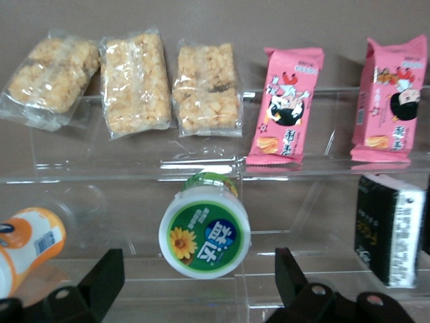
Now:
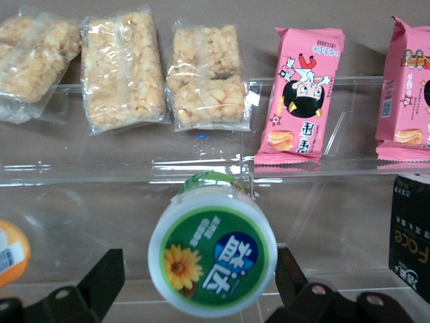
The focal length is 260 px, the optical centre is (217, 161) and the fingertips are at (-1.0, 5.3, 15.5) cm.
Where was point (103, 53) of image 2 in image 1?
[118, 70]
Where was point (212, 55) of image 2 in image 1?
[211, 71]
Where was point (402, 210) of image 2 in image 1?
[363, 204]
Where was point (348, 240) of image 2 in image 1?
[328, 227]
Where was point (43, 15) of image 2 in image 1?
[69, 39]
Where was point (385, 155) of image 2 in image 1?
[359, 156]
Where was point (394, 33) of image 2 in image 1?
[368, 51]
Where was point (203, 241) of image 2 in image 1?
[197, 225]
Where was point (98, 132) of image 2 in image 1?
[116, 138]
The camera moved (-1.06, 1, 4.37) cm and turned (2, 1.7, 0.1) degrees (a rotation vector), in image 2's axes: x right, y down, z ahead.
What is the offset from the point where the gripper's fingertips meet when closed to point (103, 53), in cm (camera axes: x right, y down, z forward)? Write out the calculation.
In image 1: (118, 70)
Lens distortion: small
With the camera's turn undone = (118, 70) rotated by (-2, -1.7, -0.1) degrees = (110, 79)
Parallax in y = 79 - 53 = 26 px
Pixels from centre = 79 - 161 = -82 px
Depth = (focal length * move down - pixels from centre * move ahead) / parallax = (260 * 1 - (-82) * 4.37) / 26 = (260 - (-358.34)) / 26 = 618.34 / 26 = 23.8 cm
Right of the camera ~ -10.6 cm
Down from the camera ~ -10.0 cm
Offset = (right, down, depth) - fingertips = (-10.6, -10.0, 23.8) - (-1.0, 5.3, 15.5) = (-9.6, -15.3, 8.3) cm
Between the fingers? no
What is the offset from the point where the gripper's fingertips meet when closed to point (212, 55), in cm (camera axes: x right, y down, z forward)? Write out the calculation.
In image 1: (211, 71)
Lens distortion: small
With the camera's turn undone = (211, 71) rotated by (-2, -1.7, -0.1) degrees = (203, 81)
Parallax in y = 81 - 55 = 26 px
Pixels from centre = 81 - 161 = -80 px
Depth = (focal length * move down - pixels from centre * move ahead) / parallax = (260 * 1 - (-80) * 4.37) / 26 = (260 - (-349.6)) / 26 = 609.6 / 26 = 23.4 cm
Right of the camera = (x - centre x) * depth / focal length = (212 - 217) * 23.4 / 260 = -0.5 cm
Down from the camera = (y - centre y) * depth / focal length = (55 - 161) * 23.4 / 260 = -9.5 cm
Offset = (right, down, depth) - fingertips = (-0.5, -9.5, 23.4) - (-1.0, 5.3, 15.5) = (0.5, -14.8, 7.9) cm
Between the fingers? no
